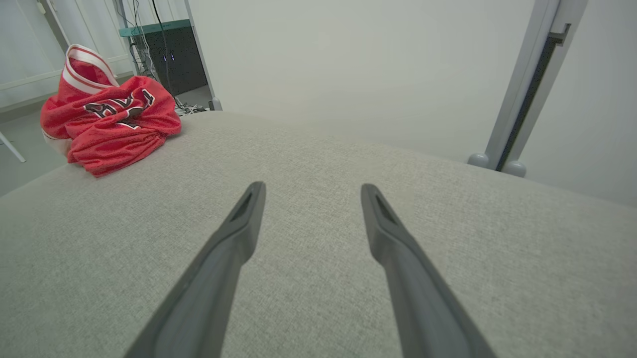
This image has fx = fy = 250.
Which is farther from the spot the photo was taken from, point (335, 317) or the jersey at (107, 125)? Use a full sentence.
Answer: In terms of distance to the camera, between point (335, 317) and the jersey at (107, 125) the larger belongs to the jersey at (107, 125).
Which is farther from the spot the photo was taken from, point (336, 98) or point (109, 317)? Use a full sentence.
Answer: In terms of distance to the camera, between point (336, 98) and point (109, 317) the larger belongs to point (336, 98).
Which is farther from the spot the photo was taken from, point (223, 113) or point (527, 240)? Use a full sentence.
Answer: In terms of distance to the camera, between point (223, 113) and point (527, 240) the larger belongs to point (223, 113).
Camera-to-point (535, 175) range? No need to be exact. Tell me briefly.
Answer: The z-distance from the camera to point (535, 175) is 50 centimeters.
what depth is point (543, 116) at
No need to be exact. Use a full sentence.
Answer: Seen from the camera, point (543, 116) lies at a depth of 45 centimeters.
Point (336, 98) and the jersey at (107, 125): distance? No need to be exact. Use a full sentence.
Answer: A string stretched from point (336, 98) to the jersey at (107, 125) would measure 53 centimeters.
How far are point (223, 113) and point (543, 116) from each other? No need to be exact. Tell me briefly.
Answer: The distance separating point (223, 113) and point (543, 116) is roughly 66 centimeters.
